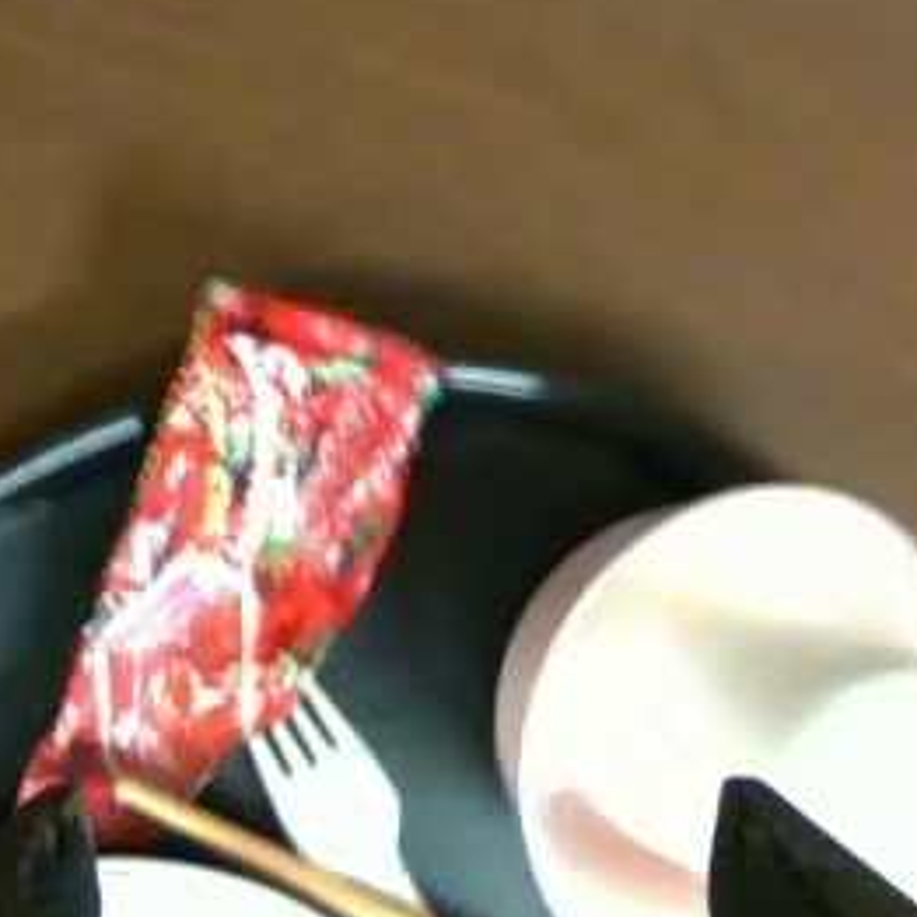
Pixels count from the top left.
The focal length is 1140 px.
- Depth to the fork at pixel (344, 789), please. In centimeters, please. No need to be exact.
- 27 cm, roughly.
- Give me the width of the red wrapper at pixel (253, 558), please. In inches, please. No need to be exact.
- Approximately 2 in.
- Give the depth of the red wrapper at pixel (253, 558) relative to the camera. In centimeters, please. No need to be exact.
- 25 cm, roughly.
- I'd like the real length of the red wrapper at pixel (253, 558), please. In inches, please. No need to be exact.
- around 4 in
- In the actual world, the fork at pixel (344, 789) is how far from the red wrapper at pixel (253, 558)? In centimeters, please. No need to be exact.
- Close to 6 cm.
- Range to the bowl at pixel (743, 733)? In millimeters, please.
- Maybe 247 mm.
